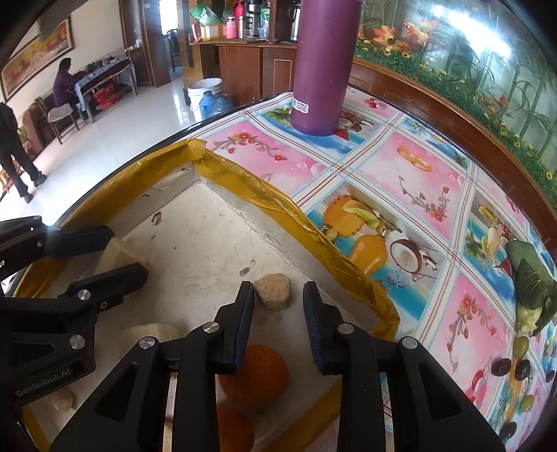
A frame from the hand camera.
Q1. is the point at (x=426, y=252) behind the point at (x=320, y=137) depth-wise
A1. No.

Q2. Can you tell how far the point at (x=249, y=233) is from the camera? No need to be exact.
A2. That's 15 centimetres.

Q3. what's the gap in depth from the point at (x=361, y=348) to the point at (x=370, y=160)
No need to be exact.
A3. 15 centimetres more distance.

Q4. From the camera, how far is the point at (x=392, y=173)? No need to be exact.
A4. Its depth is about 21 centimetres.

